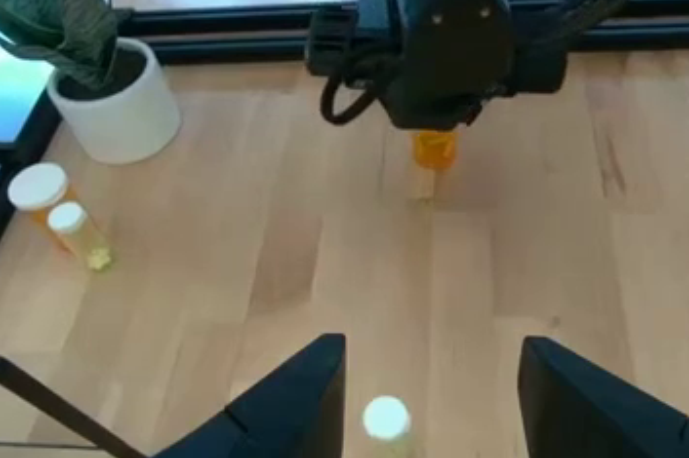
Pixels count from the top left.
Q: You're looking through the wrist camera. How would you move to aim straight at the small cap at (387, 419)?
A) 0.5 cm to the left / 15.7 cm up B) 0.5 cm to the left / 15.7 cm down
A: B
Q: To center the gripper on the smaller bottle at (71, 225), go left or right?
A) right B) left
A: B
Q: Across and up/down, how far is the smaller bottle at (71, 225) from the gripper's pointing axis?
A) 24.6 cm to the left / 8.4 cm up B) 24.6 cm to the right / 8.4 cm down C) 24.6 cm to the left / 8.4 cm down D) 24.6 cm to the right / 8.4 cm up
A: C
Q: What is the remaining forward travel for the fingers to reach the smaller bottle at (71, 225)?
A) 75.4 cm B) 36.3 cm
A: B
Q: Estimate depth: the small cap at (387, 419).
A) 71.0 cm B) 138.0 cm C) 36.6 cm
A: C
